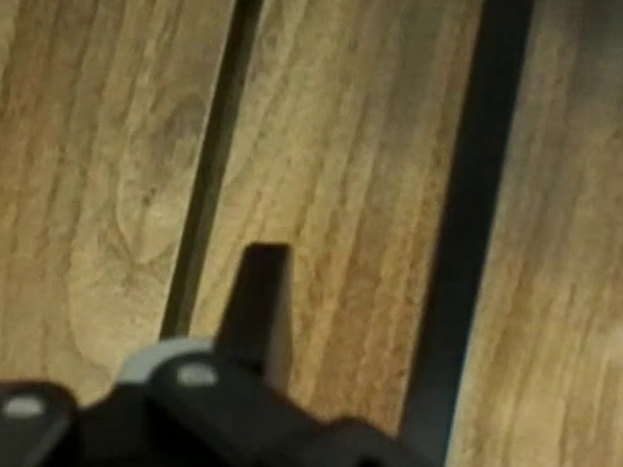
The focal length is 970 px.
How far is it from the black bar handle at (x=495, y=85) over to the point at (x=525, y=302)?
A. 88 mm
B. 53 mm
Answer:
B
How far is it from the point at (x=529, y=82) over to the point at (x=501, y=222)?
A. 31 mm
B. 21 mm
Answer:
A
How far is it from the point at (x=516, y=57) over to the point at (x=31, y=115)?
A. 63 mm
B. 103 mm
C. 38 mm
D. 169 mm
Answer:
B
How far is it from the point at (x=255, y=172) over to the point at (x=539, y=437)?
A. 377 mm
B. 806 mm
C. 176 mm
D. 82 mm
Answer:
D
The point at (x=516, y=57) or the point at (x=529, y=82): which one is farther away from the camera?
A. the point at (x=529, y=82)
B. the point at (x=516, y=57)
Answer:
A
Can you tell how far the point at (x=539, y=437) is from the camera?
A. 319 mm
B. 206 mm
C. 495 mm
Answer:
B
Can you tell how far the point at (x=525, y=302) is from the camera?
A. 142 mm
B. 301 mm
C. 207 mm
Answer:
C
